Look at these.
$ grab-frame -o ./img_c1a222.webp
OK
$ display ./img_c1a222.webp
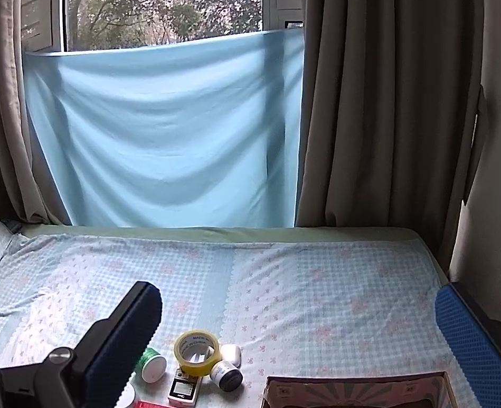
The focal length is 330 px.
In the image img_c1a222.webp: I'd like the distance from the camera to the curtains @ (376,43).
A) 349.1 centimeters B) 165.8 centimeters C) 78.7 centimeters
C
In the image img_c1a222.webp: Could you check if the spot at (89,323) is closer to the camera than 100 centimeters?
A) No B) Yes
B
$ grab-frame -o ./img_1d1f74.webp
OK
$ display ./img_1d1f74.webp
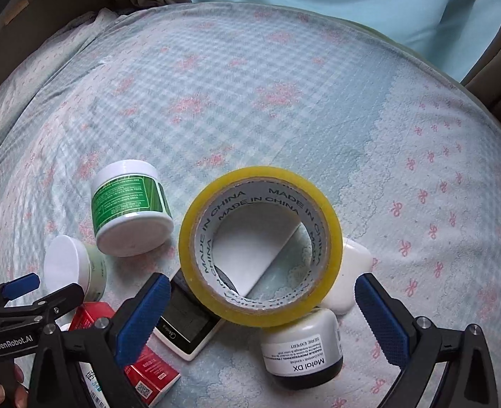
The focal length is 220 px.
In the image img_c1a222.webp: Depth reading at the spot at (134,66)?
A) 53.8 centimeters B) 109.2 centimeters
B
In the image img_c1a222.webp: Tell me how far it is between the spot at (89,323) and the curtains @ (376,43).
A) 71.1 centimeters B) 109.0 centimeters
B
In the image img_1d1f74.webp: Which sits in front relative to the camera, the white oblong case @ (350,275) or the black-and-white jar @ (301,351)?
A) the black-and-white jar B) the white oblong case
A
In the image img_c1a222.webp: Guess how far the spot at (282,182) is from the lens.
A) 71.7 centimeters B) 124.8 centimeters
B
